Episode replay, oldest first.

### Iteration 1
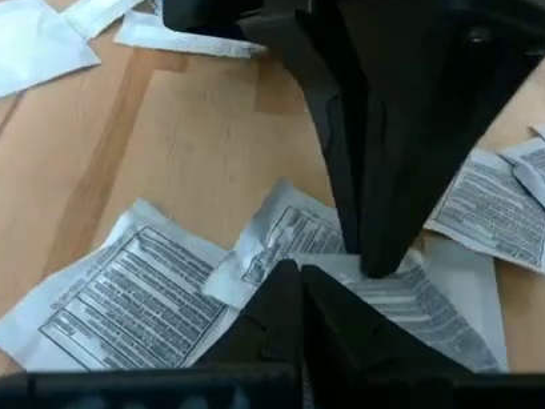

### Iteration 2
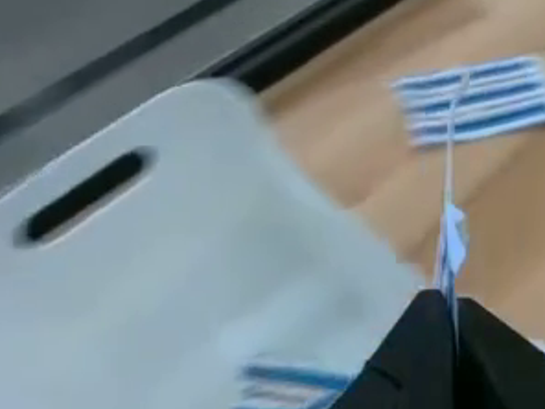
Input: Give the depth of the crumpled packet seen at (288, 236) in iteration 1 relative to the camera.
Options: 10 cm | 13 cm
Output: 13 cm
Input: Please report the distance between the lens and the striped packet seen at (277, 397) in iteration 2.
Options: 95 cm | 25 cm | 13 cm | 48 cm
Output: 25 cm
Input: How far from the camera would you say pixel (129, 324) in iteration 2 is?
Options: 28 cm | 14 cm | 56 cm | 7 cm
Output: 28 cm
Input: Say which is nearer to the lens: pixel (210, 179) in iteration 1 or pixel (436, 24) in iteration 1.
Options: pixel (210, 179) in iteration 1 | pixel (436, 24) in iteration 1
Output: pixel (436, 24) in iteration 1
